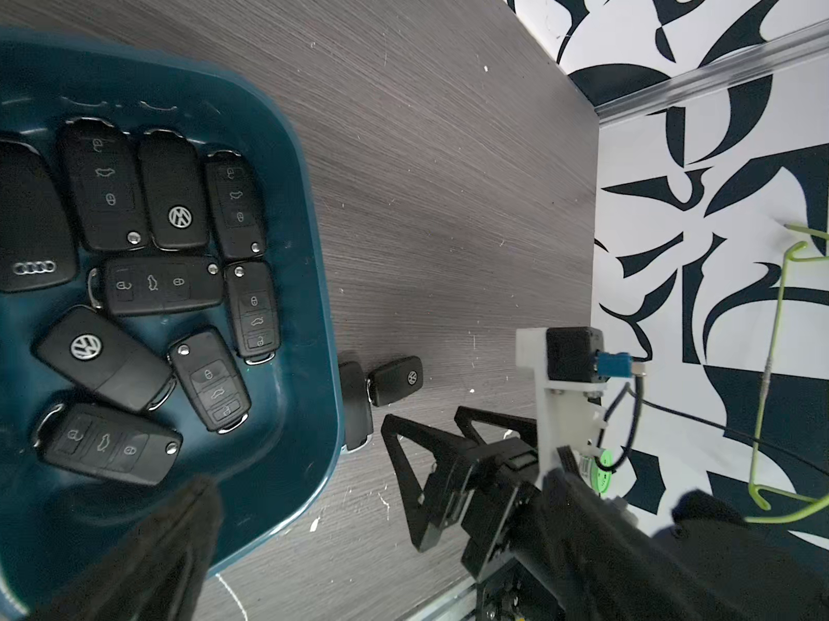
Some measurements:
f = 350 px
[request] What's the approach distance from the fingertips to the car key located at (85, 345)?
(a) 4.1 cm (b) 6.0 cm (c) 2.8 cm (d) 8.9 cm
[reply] d
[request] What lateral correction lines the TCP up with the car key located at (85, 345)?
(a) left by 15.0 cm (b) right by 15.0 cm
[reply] a
